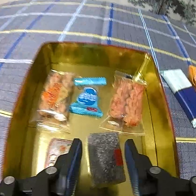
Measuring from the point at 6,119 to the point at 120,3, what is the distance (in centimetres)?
104.4

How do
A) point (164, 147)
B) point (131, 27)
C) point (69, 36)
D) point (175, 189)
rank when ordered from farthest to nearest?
1. point (131, 27)
2. point (69, 36)
3. point (164, 147)
4. point (175, 189)

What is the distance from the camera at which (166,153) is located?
0.147 m

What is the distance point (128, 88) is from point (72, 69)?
3.92 inches

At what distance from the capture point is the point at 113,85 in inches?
8.64

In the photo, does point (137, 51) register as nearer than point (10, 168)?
No

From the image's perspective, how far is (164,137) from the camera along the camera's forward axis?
15.7cm

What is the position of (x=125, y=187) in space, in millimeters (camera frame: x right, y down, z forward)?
(33, 108, 149)

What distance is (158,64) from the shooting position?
0.934 feet

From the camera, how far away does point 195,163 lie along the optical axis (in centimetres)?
17.1

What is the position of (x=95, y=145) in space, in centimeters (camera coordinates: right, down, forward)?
(-0.3, 5.0, 14.9)

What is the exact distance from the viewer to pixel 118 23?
1.201 feet

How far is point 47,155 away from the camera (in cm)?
13.8

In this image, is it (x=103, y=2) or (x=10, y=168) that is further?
(x=103, y=2)

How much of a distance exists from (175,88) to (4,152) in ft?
0.884

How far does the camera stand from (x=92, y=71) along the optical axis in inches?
9.52

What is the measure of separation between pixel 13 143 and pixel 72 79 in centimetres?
11.8
